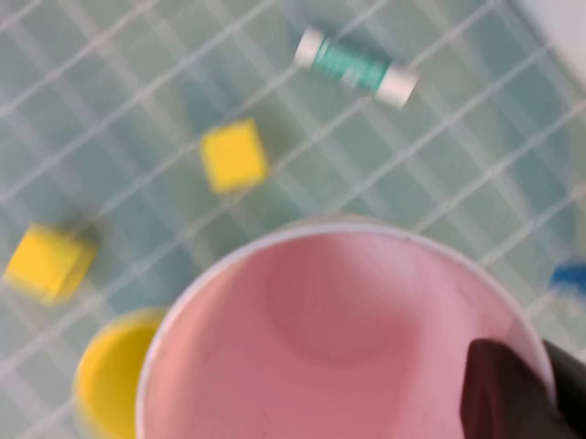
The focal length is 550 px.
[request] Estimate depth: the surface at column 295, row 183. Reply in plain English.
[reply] The camera is 0.384 m from the surface at column 295, row 183.
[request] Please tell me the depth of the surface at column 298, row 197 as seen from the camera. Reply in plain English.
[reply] It's about 0.384 m away.
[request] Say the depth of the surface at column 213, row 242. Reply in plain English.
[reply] About 0.383 m.
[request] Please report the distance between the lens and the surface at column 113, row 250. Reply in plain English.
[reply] That's 0.383 m.
